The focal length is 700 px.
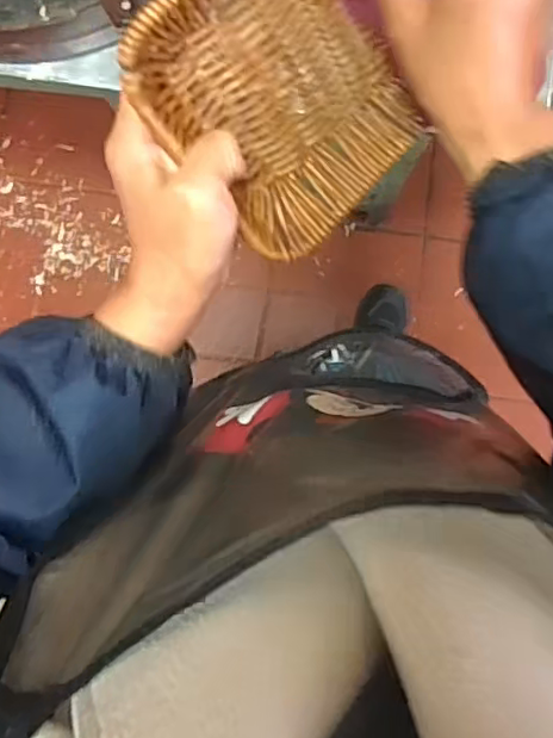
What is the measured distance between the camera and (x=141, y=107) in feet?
0.900

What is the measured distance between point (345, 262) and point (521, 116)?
108.7 cm

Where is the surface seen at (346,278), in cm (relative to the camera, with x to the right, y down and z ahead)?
(14.3, -19.5, 139.0)

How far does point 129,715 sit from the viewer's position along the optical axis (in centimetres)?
19.0

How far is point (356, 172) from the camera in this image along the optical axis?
36.3 cm

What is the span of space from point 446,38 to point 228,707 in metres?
0.259

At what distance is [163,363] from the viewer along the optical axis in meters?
0.340

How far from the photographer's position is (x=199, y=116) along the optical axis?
31.4 cm

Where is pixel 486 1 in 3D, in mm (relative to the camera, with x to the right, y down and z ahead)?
(89, -156, 270)

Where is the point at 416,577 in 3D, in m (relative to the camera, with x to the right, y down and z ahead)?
(0.041, 0.057, 0.211)

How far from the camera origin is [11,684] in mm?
236

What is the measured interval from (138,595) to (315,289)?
3.820ft

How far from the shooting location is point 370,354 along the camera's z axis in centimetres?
49.6

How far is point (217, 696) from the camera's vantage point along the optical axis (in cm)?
18.8

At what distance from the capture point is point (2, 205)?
1445mm
